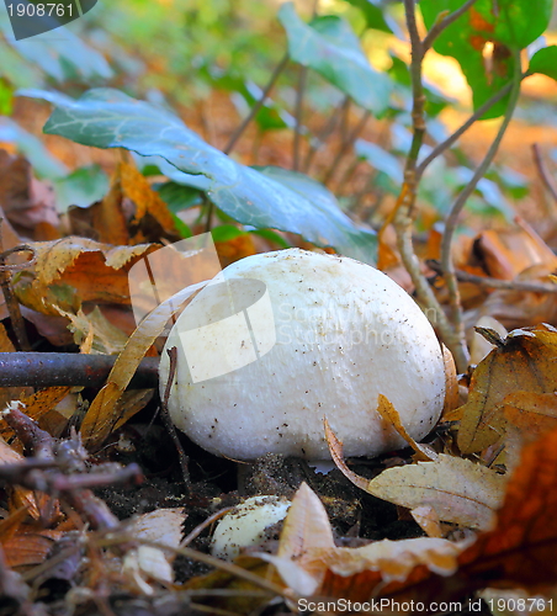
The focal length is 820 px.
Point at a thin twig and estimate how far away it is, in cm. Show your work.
Location: (461, 205)
Edges: (459, 367), (518, 52)
Apparent size = √((518 − 459)² + (367 − 52)²) = 320 px
True size ≈ 10.0 cm
Distance = focal length × true size / apparent size = 820 × 10.0 / 320 = 25.6 cm
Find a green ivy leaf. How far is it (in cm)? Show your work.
Location: (210, 168)
Edges: (27, 91), (375, 247)
Apparent size = √((375 − 27)² + (247 − 91)²) = 381 px
True size ≈ 11.1 cm
Distance = focal length × true size / apparent size = 820 × 11.1 / 381 = 23.9 cm
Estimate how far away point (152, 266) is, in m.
0.238
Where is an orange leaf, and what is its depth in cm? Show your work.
Location: (126, 370)
Edges: (84, 441), (192, 285)
Apparent size = √((192 − 84)² + (441 − 285)²) = 190 px
True size ≈ 4.5 cm
Distance = focal length × true size / apparent size = 820 × 4.5 / 190 = 19.4 cm
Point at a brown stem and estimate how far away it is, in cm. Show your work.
Location: (169, 419)
Edges: (166, 350), (187, 490)
Apparent size = √((187 − 166)² + (490 − 350)²) = 142 px
True size ≈ 3.3 cm
Distance = focal length × true size / apparent size = 820 × 3.3 / 142 = 19.1 cm
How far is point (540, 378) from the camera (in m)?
0.194
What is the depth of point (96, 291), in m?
0.234
